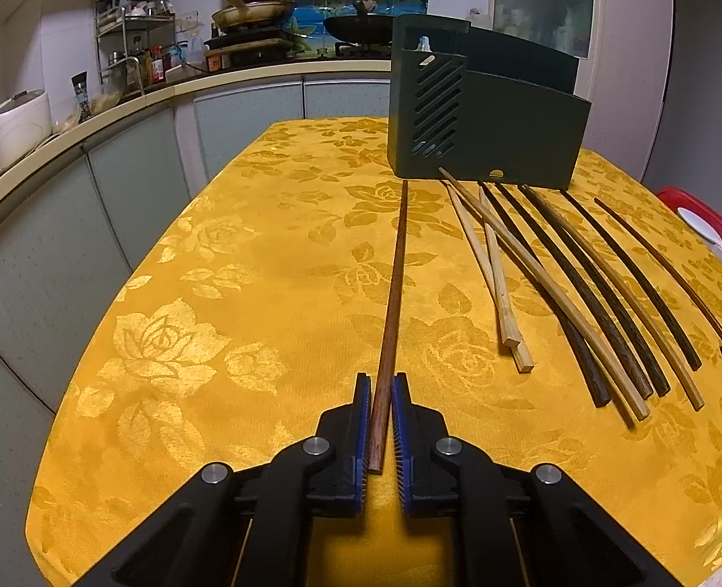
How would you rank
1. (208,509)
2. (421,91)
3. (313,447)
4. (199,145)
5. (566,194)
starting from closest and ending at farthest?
(208,509) < (313,447) < (421,91) < (566,194) < (199,145)

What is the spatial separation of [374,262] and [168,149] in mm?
1007

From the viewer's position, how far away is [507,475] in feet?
0.212

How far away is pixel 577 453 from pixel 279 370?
0.136 m

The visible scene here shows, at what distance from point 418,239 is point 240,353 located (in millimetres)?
136

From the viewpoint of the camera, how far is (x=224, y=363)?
14.0 cm

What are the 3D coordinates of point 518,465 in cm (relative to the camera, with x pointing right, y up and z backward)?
(6.1, -6.6, -10.2)

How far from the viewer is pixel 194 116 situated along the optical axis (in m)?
0.839

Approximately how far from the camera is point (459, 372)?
0.447 feet

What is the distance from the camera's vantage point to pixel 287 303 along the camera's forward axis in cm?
17.0

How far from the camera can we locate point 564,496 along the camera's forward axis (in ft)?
0.161

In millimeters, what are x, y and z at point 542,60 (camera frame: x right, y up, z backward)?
(189, 254, -238)

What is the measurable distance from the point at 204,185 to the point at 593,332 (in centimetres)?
118.7

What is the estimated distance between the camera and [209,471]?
0.199 feet

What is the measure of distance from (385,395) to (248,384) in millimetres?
60

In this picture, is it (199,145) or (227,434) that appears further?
(199,145)

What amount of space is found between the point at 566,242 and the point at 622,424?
15.7 centimetres

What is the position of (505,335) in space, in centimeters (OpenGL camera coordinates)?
(6.7, -1.9, -13.9)

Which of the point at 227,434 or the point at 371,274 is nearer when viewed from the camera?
the point at 227,434

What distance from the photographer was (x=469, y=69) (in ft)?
0.837

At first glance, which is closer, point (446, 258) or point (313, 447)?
point (313, 447)

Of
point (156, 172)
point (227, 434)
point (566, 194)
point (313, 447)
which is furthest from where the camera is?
point (156, 172)

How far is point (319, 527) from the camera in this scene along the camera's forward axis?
88mm
